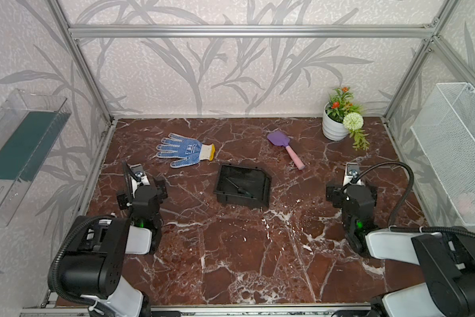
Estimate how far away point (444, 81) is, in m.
0.959
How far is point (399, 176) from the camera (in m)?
1.059
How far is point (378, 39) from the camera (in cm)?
102.0
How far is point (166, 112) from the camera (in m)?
1.261
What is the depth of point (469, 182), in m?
0.812
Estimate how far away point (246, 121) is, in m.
1.227
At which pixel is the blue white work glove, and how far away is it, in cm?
(187, 151), 111.7 cm
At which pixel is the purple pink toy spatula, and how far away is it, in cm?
(276, 137), 116.9 cm
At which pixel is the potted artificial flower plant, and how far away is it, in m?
(344, 118), 1.037 m
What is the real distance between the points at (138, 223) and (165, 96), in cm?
60.4
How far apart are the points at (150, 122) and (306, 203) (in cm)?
69.8
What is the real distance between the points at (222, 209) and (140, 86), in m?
0.586
